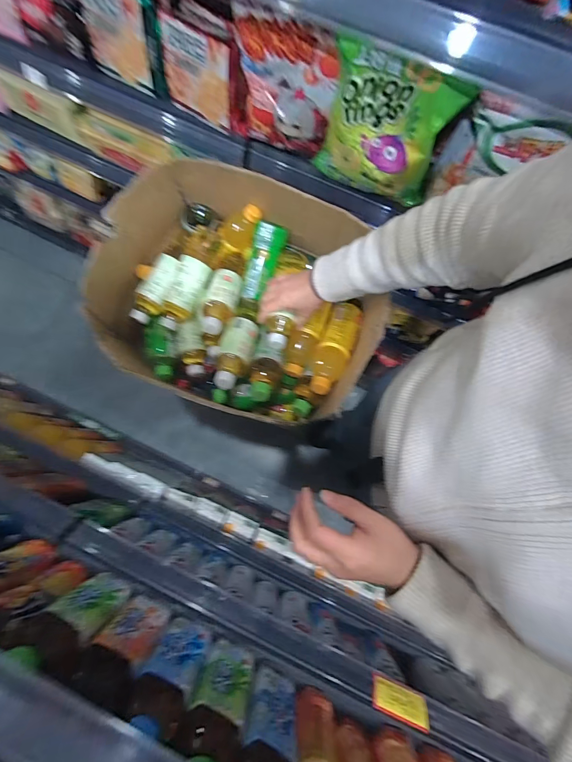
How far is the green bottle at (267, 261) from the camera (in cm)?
69.5
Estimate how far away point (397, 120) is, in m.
0.416
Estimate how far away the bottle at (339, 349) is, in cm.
63.2
